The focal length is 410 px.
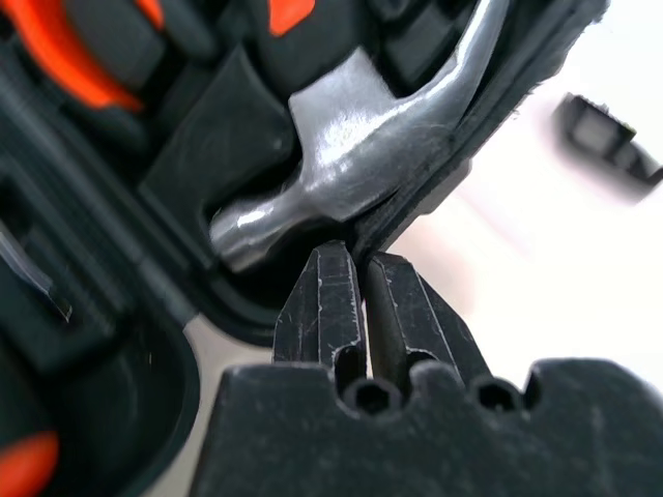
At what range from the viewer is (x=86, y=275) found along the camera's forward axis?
0.127 metres

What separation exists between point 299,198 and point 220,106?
0.039m

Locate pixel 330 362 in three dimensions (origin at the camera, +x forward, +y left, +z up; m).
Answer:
(0.061, 0.000, -0.017)

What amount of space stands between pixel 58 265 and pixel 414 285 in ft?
0.363

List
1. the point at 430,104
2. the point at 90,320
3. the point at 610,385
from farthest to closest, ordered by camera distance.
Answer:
the point at 90,320
the point at 430,104
the point at 610,385

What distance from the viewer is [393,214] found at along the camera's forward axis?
0.108m

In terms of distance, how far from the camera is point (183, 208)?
0.442ft

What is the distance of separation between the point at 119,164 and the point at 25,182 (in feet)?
0.097

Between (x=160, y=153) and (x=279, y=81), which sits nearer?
(x=279, y=81)

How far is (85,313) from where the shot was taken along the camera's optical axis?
12.3cm

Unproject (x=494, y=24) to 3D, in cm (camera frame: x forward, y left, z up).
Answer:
(9.4, -3.9, 5.1)

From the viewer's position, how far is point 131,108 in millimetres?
136

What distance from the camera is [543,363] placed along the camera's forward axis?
6.2cm

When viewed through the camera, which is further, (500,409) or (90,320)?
(90,320)

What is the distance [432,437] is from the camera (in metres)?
0.050

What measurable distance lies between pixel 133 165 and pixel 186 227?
0.032 meters

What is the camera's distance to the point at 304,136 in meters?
0.110

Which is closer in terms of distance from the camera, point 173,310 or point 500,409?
point 500,409

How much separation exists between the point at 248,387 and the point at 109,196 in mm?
108

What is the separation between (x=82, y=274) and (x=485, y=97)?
0.415ft

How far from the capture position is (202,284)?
13.4 centimetres

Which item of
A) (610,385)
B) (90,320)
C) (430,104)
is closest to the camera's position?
(610,385)

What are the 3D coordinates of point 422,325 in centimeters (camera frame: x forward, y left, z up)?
(6.9, -1.6, -1.3)
